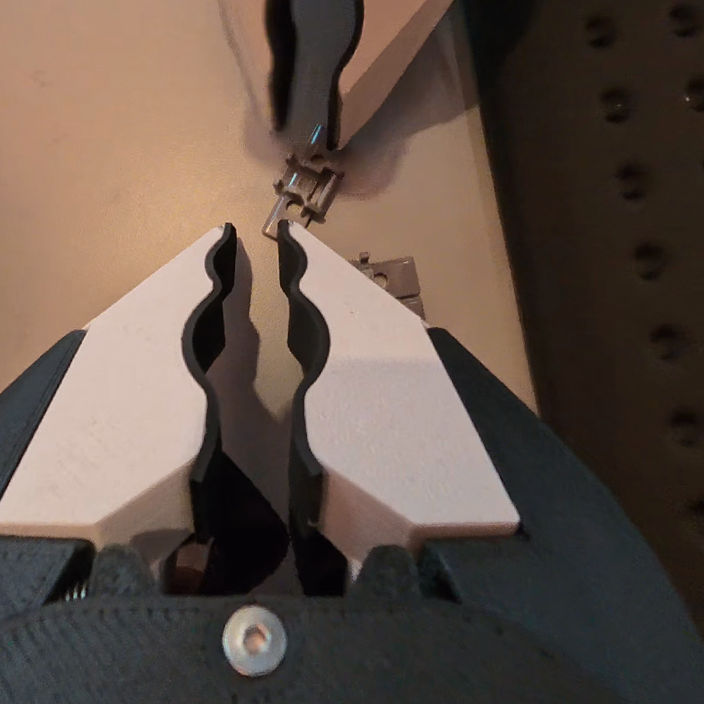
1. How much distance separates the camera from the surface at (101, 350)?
about 8.4 cm
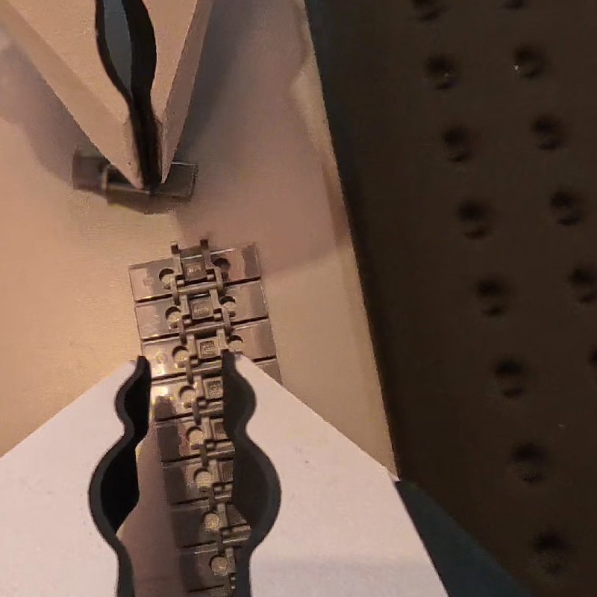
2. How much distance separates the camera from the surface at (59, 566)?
about 6.9 cm
